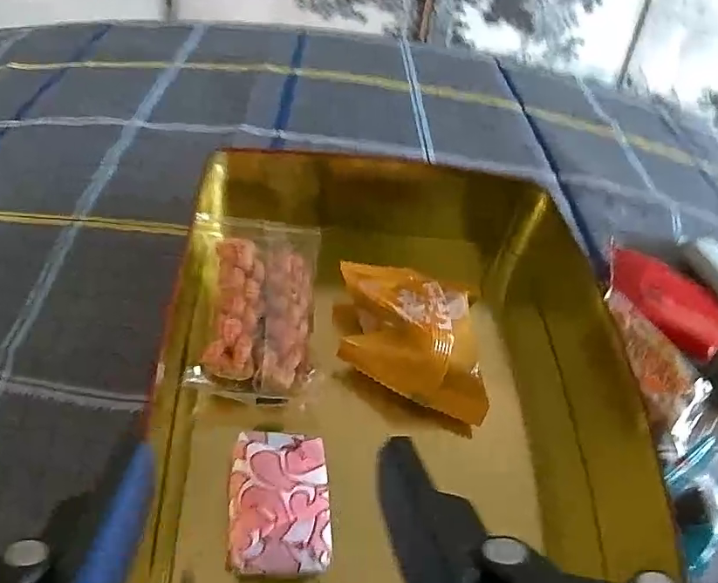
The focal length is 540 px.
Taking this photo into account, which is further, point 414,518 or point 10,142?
point 10,142

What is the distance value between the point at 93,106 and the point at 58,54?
137mm

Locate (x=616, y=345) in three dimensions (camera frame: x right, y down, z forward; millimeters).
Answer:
(106, 21, 201)

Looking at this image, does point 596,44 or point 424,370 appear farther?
point 596,44

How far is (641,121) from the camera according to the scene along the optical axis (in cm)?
50.4

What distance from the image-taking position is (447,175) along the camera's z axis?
0.27 m

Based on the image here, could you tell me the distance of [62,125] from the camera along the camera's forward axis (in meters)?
0.33

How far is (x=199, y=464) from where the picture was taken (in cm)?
18.9

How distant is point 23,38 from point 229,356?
1.603ft

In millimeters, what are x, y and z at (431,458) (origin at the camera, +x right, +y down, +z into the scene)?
(31, 67, 210)

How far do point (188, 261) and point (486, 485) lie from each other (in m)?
0.15

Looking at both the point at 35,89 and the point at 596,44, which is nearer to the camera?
the point at 35,89

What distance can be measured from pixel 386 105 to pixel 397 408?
0.27m

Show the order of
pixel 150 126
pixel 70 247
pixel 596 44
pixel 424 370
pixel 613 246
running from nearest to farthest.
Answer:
1. pixel 424 370
2. pixel 70 247
3. pixel 613 246
4. pixel 150 126
5. pixel 596 44

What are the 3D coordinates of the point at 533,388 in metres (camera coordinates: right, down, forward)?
(0.084, 0.045, 0.243)

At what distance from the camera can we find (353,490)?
0.20 meters

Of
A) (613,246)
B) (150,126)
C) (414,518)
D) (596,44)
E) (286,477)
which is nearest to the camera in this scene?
(414,518)

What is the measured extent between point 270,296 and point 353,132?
0.19m

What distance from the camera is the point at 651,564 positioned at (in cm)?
15.2

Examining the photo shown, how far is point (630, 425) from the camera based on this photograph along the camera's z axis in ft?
0.61

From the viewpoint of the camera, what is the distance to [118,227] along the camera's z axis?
0.879ft

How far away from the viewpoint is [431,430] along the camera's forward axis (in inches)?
8.63

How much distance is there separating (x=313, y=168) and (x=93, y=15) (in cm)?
91.4
